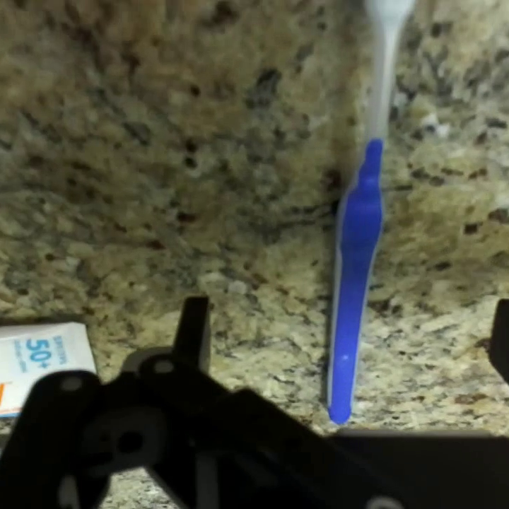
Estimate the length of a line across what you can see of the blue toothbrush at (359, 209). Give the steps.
Real size ~ 1.2 cm
Opposite edges: (338, 206), (382, 213)
Size in pixels = sqrt((382 - 338)**2 + (213 - 206)**2) = 45 px
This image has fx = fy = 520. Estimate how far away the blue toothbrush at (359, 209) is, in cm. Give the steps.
Distance from the camera = focal length * real size / size in pixels = 520 * 1.2 / 45 = 13.9 cm
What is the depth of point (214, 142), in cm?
13.9
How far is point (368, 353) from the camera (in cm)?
20.1
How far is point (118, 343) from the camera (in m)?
0.198
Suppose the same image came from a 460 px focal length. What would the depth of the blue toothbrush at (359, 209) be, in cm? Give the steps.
Distance from the camera = focal length * real size / size in pixels = 460 * 1.2 / 45 = 12.3 cm
